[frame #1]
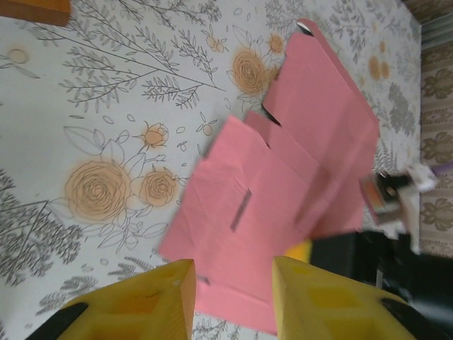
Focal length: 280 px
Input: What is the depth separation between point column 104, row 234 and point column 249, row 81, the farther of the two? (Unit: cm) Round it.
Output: 9
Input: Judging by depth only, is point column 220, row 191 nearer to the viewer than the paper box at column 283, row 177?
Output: Yes
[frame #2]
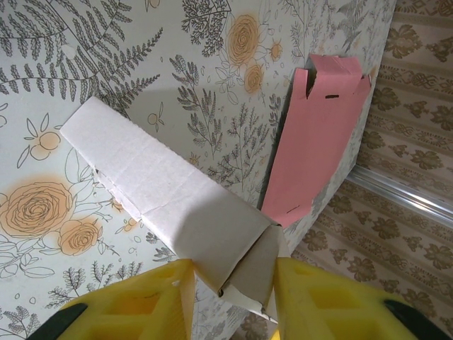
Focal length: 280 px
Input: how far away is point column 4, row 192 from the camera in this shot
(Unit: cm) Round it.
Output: 14
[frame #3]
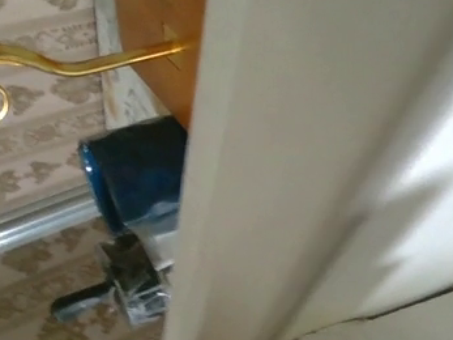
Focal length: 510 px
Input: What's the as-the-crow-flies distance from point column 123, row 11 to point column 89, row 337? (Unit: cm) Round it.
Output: 46
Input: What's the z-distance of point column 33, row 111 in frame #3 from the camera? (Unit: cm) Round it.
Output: 64
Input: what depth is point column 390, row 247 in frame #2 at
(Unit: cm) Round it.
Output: 73
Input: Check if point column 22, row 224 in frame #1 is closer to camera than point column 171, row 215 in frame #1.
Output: Yes
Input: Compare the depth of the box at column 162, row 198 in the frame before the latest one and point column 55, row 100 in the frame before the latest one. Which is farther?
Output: point column 55, row 100 in the frame before the latest one
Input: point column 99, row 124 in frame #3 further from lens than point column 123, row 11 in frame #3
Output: Yes
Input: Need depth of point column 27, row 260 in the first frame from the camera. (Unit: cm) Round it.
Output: 16
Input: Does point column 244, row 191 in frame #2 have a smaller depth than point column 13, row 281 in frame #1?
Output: No
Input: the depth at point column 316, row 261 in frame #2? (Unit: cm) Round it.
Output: 75
